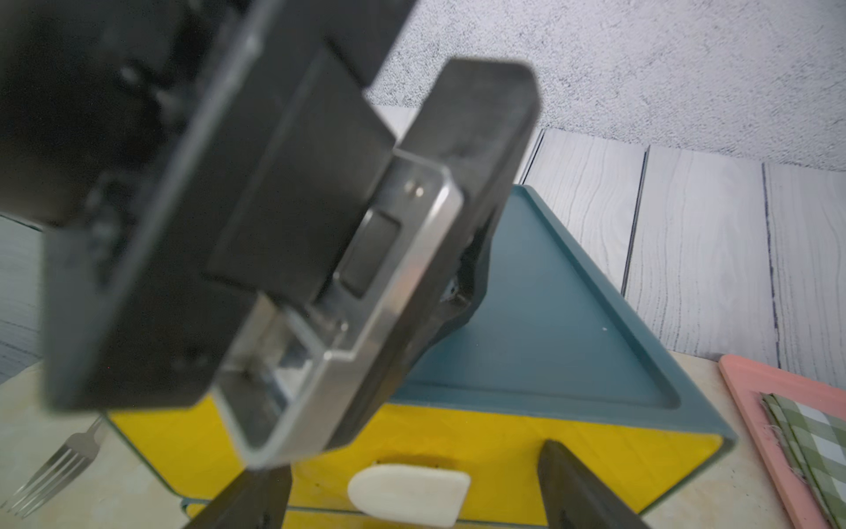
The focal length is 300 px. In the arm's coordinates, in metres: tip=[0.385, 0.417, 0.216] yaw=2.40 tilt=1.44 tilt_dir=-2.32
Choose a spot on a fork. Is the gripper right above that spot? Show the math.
Fork: pixel (75, 456)
Where the gripper would land: (419, 449)
Offset right in the image ~ -0.287 m
Offset up in the image ~ 0.078 m, after correcting for the viewing angle (in raw pixels, the point is below the landing spot)
Image right, in the arm's axes = (cos(yaw), sin(yaw)) = (cos(2.40), sin(2.40)) = (-0.737, 0.675)
Image up, in the arm's axes = (-sin(yaw), cos(yaw)) = (-0.675, -0.737)
Move = offset right * image right + offset up * image up = -0.287 * (-0.737, 0.675) + 0.078 * (-0.675, -0.737) = (0.159, -0.251) m
Target = tip + move = (0.385, 0.417) + (0.159, -0.251) = (0.544, 0.166) m
Distance to move = sqrt(0.159**2 + (-0.251)**2) = 0.297 m
Lined up (within 0.02 m)? 0.297 >= 0.02, so no
